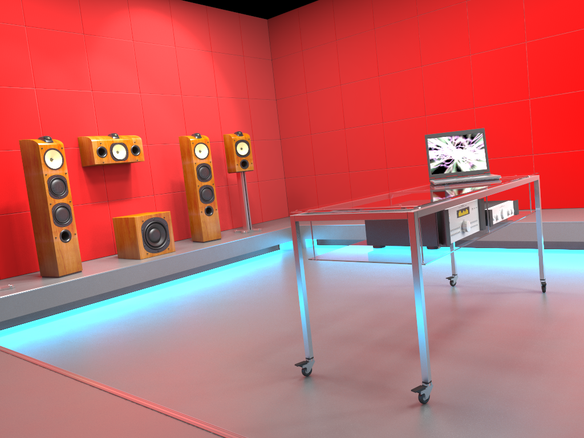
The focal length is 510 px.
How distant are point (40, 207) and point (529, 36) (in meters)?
4.30

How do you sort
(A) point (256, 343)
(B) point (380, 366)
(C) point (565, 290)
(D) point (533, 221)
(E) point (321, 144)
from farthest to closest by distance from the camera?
(E) point (321, 144)
(D) point (533, 221)
(C) point (565, 290)
(A) point (256, 343)
(B) point (380, 366)

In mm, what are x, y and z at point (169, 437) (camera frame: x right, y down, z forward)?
(-296, 529, 1223)

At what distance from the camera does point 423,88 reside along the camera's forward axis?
203 inches

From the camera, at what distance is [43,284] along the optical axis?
3.55 m

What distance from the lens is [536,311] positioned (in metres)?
2.61

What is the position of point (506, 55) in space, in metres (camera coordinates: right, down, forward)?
(1.95, -1.50, 4.61)

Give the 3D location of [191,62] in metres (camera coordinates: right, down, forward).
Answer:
(-1.08, -1.68, 5.42)

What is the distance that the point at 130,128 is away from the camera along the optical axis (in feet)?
15.9

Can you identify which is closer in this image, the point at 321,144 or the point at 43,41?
the point at 43,41

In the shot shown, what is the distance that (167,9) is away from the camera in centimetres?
520

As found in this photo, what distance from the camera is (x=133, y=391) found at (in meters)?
2.15

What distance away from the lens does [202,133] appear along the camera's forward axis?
551cm

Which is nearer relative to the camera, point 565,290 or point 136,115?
point 565,290

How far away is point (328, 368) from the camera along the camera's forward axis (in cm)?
217

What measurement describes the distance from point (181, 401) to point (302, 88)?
15.7 feet

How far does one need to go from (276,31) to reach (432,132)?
2429 millimetres

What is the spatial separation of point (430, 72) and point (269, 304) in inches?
122

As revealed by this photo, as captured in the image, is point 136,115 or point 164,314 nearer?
point 164,314

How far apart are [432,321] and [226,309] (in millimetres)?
1340

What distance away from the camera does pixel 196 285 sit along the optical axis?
13.6 ft

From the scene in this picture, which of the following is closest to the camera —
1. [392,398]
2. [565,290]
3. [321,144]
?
[392,398]

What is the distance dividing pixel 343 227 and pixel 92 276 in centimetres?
244
